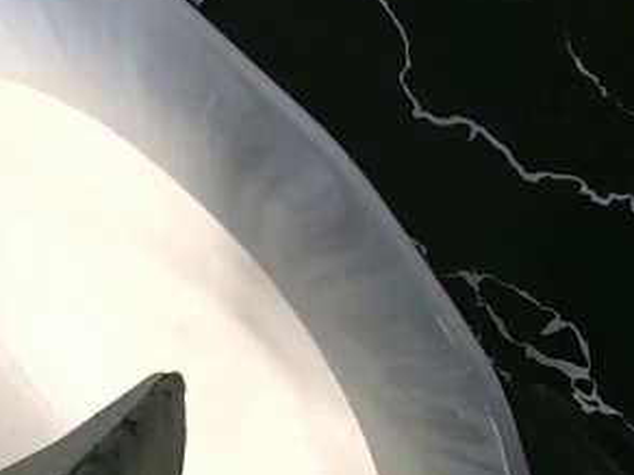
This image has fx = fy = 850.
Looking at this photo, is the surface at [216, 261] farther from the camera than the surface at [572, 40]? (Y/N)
Y.

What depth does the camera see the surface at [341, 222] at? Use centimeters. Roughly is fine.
10

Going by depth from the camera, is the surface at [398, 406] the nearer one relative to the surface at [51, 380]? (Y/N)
Y.

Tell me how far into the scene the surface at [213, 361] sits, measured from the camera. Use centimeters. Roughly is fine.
18

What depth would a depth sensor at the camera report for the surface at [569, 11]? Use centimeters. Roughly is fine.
11

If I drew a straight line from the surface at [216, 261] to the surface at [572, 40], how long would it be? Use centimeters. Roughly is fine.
8

